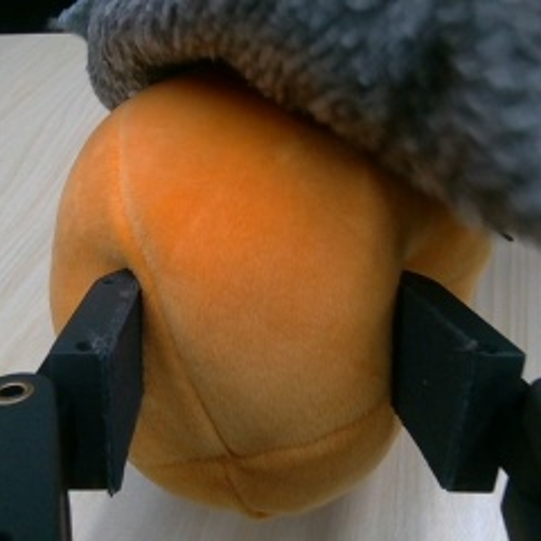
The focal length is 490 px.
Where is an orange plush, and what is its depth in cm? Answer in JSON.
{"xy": [262, 231], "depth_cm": 8.3}
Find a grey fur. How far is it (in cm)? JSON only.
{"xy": [469, 86], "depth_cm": 8.1}
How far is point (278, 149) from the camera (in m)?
0.088
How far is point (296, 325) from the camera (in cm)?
8.3
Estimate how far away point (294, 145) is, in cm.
8.9
